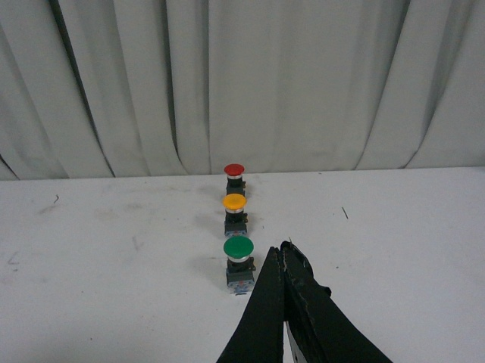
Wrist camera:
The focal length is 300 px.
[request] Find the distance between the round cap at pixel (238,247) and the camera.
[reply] 38.1 cm
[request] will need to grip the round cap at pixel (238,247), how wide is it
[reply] 3.8 cm
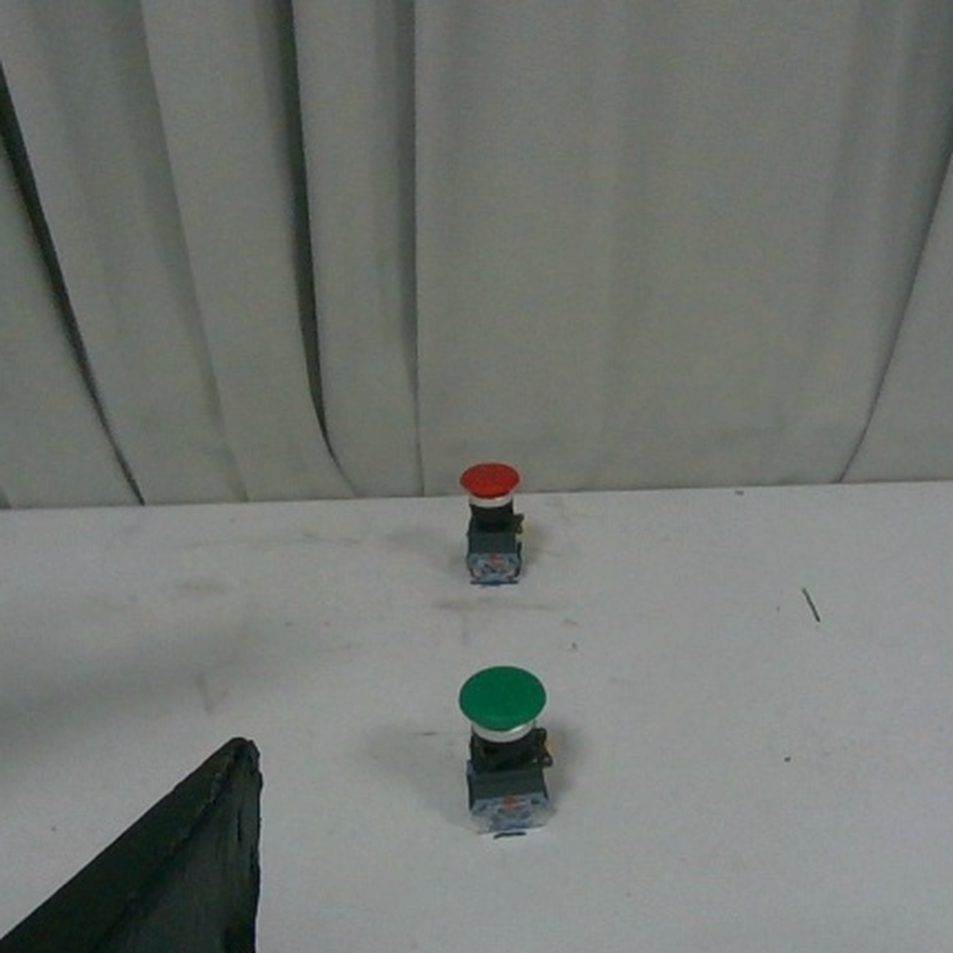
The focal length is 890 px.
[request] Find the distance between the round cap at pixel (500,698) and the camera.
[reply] 38.8 cm
